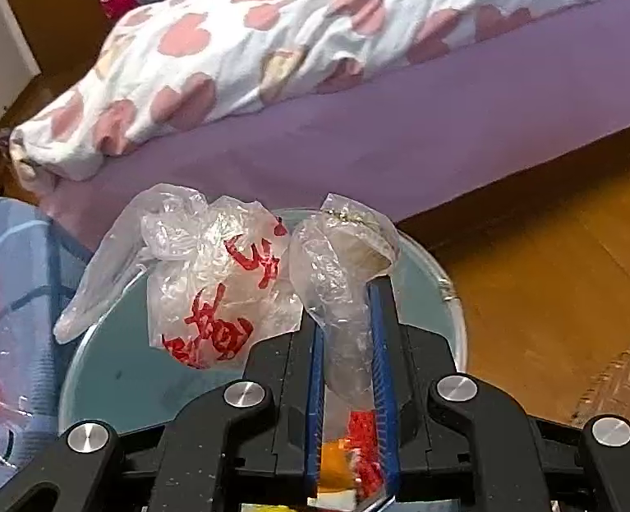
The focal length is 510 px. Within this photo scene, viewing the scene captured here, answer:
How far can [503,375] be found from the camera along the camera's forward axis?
816mm

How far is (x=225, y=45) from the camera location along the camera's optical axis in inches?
28.99

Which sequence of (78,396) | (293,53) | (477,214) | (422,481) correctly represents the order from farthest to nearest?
(477,214), (293,53), (78,396), (422,481)

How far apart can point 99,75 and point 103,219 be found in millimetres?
255

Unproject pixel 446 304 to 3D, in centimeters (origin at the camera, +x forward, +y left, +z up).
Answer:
(22.9, -6.0, -2.3)

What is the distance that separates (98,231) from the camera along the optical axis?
86.0cm

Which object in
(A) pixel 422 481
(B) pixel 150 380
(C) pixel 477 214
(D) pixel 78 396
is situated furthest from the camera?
(C) pixel 477 214

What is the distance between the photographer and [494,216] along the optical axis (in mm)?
1052

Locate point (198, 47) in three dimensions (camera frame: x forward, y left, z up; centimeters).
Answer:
(75.0, 19.1, 32.8)

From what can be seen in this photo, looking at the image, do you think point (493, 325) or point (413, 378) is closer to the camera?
point (413, 378)

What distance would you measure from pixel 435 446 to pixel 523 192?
106.1cm

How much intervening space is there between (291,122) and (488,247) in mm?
502

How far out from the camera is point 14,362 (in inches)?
10.54

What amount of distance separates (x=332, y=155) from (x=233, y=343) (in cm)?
73.0

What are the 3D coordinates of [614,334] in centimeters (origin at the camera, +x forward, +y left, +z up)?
(78.1, -52.2, -16.0)

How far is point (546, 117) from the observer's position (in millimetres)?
876

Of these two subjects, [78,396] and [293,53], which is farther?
[293,53]

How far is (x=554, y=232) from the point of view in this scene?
98.4 centimetres

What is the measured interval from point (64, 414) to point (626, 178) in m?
1.167

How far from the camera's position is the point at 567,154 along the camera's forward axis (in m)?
0.989

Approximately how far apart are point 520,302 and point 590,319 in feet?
0.464

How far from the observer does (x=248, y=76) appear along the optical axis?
2.421 feet
